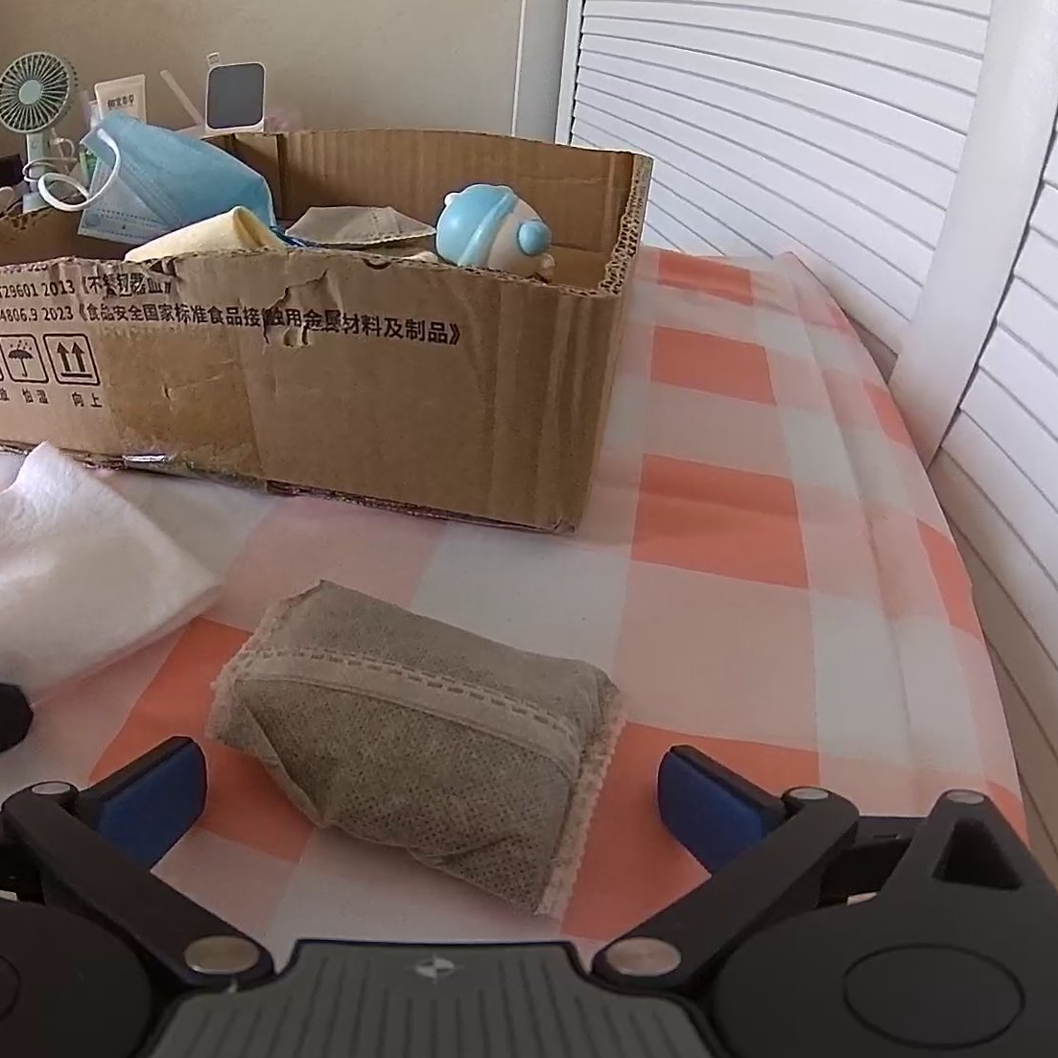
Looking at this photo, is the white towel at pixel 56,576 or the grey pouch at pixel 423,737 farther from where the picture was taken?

the white towel

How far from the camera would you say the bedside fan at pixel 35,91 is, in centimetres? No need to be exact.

Roughly 58 cm from the viewpoint.

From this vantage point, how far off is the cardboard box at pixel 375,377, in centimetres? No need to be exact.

I'd estimate 18 cm.

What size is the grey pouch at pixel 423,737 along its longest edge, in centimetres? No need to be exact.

9 cm, roughly.

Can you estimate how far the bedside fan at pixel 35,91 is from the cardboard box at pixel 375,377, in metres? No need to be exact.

Best guess: 0.79 m.

